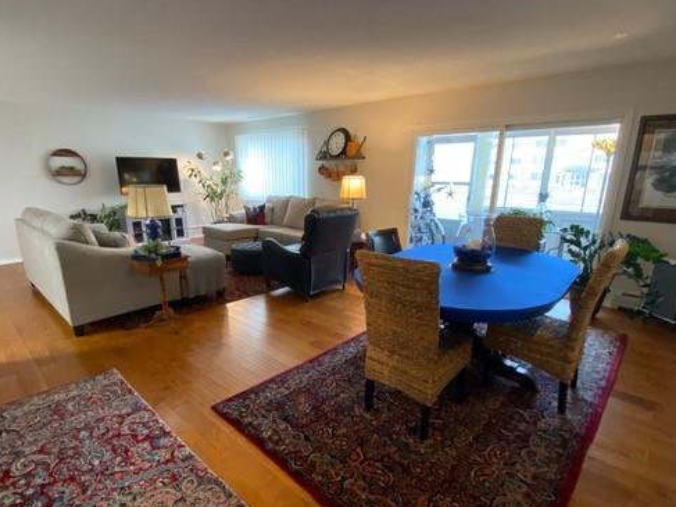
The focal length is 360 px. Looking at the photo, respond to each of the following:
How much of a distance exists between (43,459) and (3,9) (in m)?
2.60

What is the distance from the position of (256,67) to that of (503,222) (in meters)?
2.68

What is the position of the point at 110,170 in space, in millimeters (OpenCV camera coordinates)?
(-4095, -1477, 6230)

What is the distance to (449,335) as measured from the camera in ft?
6.92

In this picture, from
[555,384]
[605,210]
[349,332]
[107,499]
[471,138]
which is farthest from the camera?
[471,138]

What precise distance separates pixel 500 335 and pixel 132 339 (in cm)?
286

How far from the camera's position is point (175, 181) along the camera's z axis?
23.0ft

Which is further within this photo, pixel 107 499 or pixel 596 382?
pixel 596 382

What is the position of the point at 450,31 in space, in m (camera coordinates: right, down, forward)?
(0.76, -1.53, 2.63)

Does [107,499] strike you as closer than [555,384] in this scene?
Yes

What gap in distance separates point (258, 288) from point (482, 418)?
2.96 metres

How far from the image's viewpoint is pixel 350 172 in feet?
19.1

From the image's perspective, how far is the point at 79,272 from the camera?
9.57 feet

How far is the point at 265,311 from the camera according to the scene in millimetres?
3641

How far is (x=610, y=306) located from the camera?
12.9ft

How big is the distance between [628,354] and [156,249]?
401 centimetres

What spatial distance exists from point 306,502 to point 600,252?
3658mm

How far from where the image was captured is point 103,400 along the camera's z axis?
213 centimetres

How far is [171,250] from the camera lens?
324 cm

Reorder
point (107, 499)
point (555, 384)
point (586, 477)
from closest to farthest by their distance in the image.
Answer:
point (107, 499) < point (586, 477) < point (555, 384)

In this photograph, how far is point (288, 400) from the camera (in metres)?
2.19

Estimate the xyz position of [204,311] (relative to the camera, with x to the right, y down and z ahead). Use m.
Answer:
(-1.39, 0.61, 3.60)

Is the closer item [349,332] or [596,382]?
[596,382]
